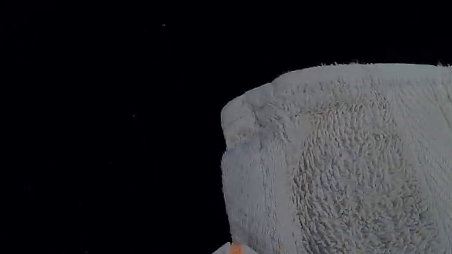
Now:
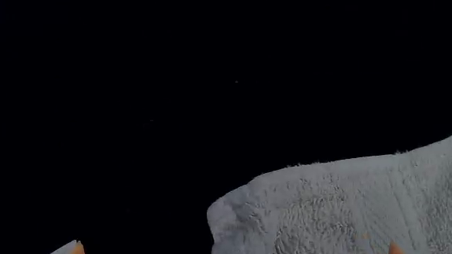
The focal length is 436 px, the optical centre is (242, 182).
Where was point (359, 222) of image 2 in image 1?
[405, 133]
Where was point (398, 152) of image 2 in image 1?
[440, 64]
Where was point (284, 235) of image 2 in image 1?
[318, 142]
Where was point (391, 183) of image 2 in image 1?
[436, 96]
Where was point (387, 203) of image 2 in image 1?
[433, 116]
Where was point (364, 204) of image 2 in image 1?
[408, 115]
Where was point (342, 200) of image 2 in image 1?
[384, 108]
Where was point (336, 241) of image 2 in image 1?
[379, 154]
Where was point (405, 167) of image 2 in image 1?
[448, 81]
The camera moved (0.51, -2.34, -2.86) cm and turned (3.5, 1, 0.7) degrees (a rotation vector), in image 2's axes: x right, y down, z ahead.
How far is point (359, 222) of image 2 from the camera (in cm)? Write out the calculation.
In image 1: (405, 133)
Lens distortion: too large to triangulate
Depth by eye ≈ 16.0 cm
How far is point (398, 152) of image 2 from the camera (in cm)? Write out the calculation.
In image 1: (440, 64)
Lens distortion: too large to triangulate
Depth by eye ≈ 17.5 cm
